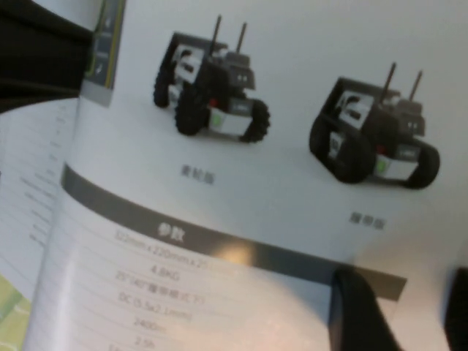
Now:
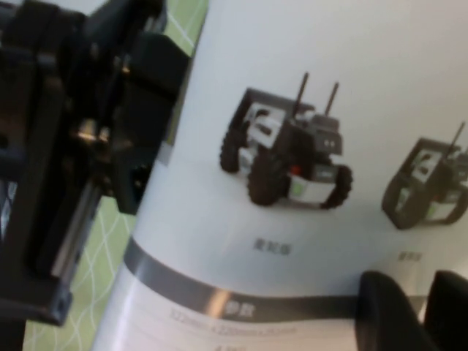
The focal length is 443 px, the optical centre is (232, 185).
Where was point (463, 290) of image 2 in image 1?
on the gripper
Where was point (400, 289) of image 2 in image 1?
on the gripper
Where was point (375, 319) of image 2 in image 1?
on the gripper
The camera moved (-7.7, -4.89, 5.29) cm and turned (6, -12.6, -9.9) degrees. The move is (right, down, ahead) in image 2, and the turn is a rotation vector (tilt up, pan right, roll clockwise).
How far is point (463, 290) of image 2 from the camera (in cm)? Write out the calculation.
Match in image 1: it moves with the camera, so can't triangulate
Estimated depth ≈ 10.2 cm
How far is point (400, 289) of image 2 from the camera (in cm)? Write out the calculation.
Match in image 1: it moves with the camera, so can't triangulate
Estimated depth ≈ 10.3 cm
